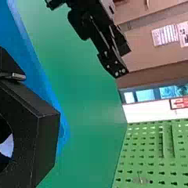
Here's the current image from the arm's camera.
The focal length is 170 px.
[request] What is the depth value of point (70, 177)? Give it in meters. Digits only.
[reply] 0.526
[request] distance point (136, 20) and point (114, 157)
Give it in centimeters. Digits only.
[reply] 196.3
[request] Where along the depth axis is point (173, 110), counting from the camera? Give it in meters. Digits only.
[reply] 1.356
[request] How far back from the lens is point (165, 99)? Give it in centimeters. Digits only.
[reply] 151.4
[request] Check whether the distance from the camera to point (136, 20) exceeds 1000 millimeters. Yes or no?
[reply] yes
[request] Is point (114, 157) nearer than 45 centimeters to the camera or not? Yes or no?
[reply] no
